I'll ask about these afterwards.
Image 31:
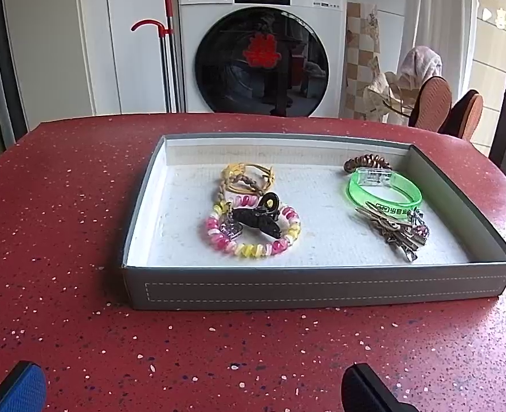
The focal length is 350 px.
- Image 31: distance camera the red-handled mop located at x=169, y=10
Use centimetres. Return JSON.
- {"answer_cm": 95}
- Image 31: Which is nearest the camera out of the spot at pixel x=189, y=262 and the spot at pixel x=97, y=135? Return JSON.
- {"answer": "spot at pixel x=189, y=262"}
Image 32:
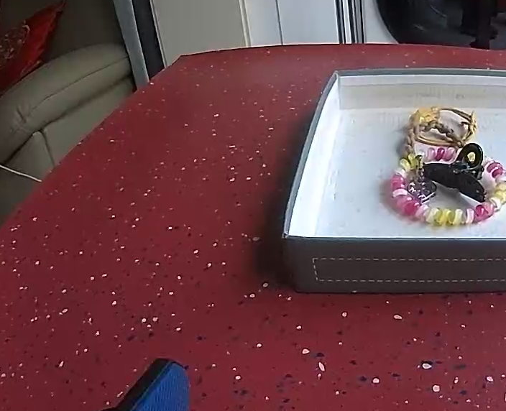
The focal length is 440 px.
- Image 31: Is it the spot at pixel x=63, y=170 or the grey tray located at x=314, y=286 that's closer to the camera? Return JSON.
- {"answer": "grey tray located at x=314, y=286"}
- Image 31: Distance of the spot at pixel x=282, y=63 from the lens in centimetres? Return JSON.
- {"answer_cm": 124}
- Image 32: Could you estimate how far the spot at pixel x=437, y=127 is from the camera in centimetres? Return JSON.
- {"answer_cm": 30}
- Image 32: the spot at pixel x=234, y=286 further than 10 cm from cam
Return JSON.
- {"answer": true}
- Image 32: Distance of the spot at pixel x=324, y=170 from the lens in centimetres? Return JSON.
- {"answer_cm": 29}
